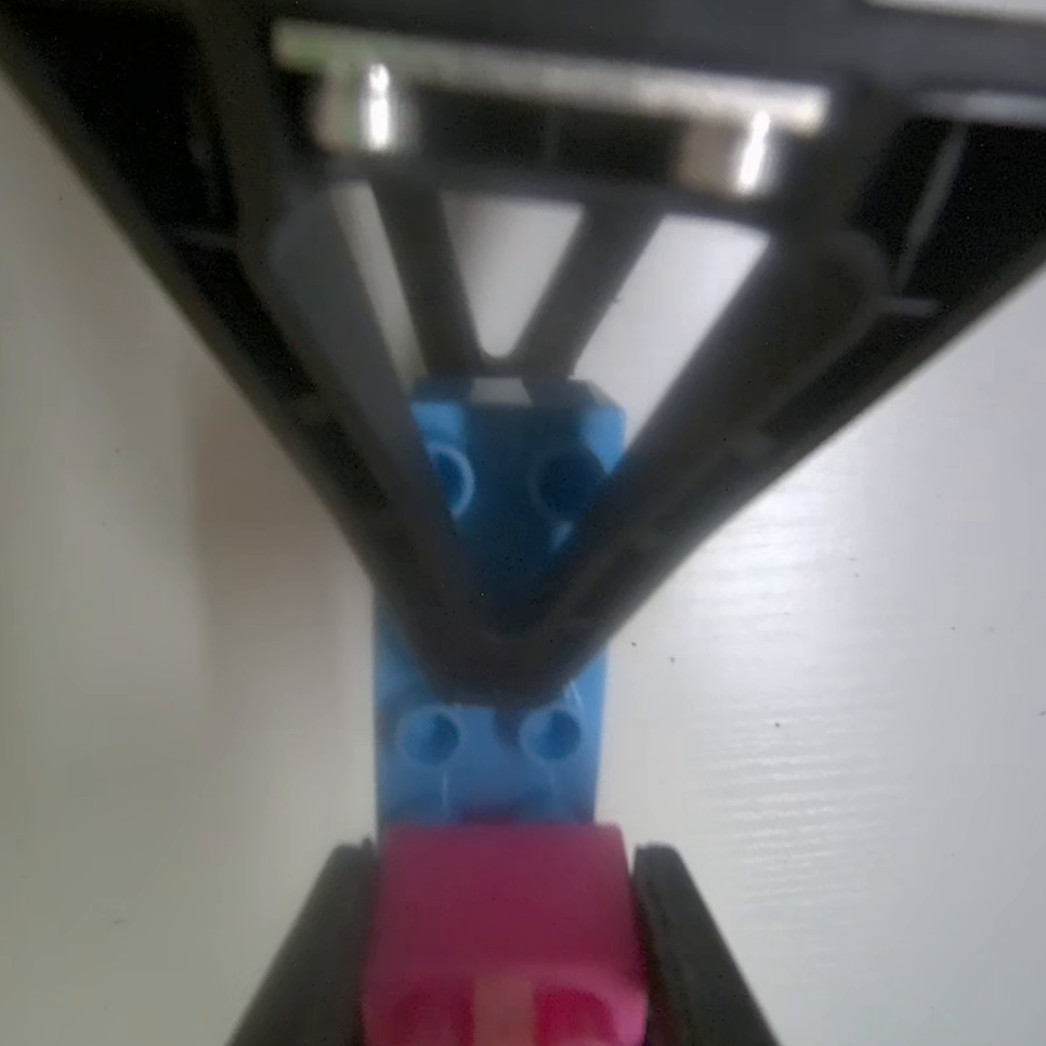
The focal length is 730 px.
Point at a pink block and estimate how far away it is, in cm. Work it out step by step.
Location: (505, 976)
Edges: (364, 976), (643, 976)
Span in the image = 643 - 364 = 279 px
Real span ≈ 2.9 cm
Depth = focal length · real span / span in the image = 730 · 2.9 / 279 = 7.6 cm
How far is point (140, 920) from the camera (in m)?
0.189
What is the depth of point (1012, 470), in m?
0.176
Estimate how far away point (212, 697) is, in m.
0.173
